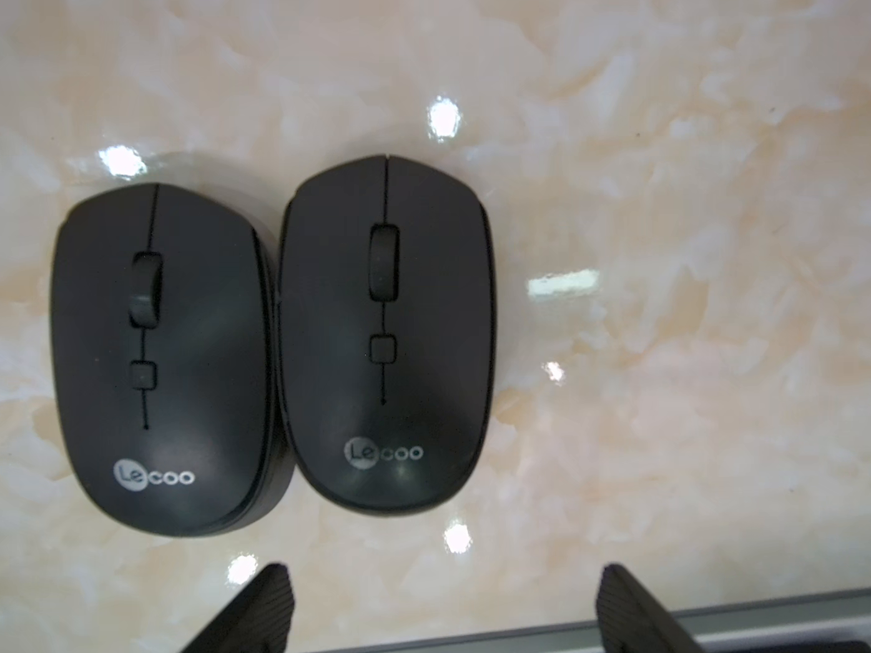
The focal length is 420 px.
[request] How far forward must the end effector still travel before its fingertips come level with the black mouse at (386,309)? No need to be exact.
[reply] 3 cm.
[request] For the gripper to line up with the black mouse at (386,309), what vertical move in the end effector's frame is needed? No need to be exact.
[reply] 5 cm up.
